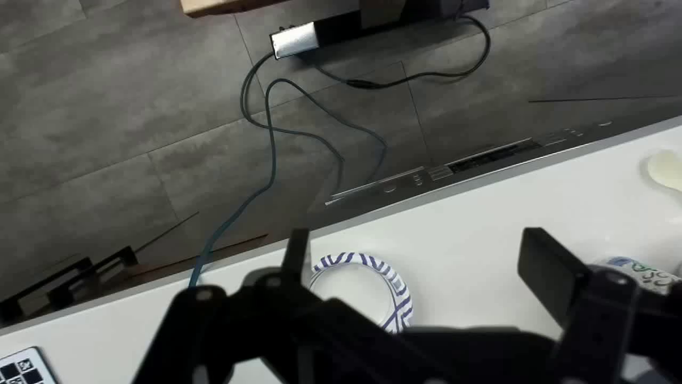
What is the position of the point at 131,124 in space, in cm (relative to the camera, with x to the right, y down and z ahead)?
(-72.6, -23.8, 134.6)

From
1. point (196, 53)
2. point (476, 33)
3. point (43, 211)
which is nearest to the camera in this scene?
point (476, 33)

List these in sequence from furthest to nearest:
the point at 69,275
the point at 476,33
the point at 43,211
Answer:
1. the point at 43,211
2. the point at 476,33
3. the point at 69,275

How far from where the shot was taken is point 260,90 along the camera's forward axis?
1.282m

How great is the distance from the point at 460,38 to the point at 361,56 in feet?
1.002

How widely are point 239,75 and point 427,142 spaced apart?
651 millimetres

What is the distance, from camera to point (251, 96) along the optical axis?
1.290 metres

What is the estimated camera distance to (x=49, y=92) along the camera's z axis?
1329 mm

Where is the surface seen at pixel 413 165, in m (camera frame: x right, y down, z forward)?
(0.235, -0.094, 1.303)

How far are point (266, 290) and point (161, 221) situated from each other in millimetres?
1471

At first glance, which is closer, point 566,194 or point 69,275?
point 566,194

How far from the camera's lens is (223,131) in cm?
133.1

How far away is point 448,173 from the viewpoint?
532 millimetres

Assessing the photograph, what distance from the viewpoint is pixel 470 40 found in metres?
1.192

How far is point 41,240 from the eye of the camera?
147.1 centimetres

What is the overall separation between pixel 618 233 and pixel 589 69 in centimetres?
95.1

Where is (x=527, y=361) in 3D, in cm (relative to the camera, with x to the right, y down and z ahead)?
(4.1, 3.7, 8.7)

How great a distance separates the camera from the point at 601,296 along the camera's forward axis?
10.4cm

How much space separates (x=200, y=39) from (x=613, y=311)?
4.515 ft

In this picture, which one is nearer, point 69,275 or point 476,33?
point 69,275

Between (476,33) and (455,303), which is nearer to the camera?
(455,303)

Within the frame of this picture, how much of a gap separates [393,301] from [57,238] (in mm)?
1503

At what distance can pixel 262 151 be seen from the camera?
133.7 cm
